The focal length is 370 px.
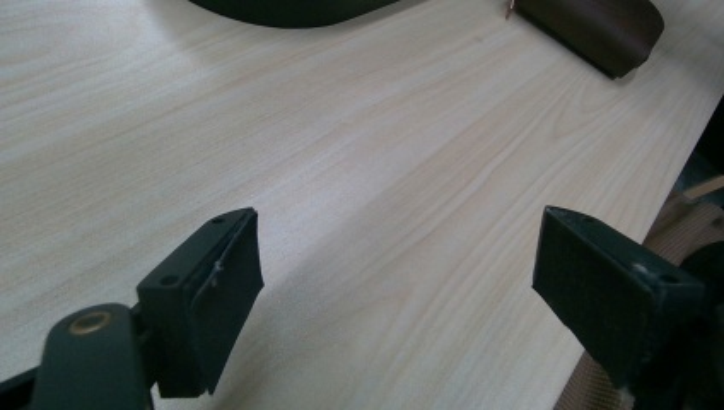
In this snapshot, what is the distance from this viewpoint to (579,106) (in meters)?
0.240

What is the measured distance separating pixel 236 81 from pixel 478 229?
0.437 feet

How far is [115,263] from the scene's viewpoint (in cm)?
12.5

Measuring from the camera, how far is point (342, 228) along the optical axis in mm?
154

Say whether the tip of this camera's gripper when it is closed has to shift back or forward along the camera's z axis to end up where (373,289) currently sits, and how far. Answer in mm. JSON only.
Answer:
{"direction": "forward", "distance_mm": 33}

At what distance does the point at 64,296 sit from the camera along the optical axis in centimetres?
11.7

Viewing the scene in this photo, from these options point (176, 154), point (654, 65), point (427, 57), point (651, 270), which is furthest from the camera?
point (654, 65)

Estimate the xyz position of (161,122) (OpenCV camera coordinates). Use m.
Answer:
(-0.084, -0.035, 0.153)

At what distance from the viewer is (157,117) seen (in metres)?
0.154

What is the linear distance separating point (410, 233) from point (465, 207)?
3.3 cm

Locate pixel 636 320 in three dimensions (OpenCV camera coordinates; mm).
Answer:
(49, 20, 65)

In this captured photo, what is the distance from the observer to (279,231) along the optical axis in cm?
14.6

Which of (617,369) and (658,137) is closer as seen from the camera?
(617,369)

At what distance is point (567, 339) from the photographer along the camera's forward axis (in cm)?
16.0

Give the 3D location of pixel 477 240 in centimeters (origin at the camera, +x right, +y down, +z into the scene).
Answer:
(5.3, 1.6, 17.0)

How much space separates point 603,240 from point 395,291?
3.34 inches

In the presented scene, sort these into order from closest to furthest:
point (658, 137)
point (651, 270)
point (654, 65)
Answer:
point (651, 270)
point (658, 137)
point (654, 65)

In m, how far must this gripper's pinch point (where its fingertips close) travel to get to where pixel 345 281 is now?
0.041

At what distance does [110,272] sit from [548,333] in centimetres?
17.2

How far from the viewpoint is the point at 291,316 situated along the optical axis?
0.133 meters

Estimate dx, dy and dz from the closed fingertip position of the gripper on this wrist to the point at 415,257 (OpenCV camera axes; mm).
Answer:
(13, 15, 44)

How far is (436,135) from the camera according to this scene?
193 millimetres

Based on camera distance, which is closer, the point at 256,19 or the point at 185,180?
the point at 185,180

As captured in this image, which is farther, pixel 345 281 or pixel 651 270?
pixel 345 281

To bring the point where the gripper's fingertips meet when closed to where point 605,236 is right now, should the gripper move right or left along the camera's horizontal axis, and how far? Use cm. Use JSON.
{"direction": "right", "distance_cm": 4.2}

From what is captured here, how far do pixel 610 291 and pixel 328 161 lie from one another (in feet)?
0.396

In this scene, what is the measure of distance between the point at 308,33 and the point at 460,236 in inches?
5.30
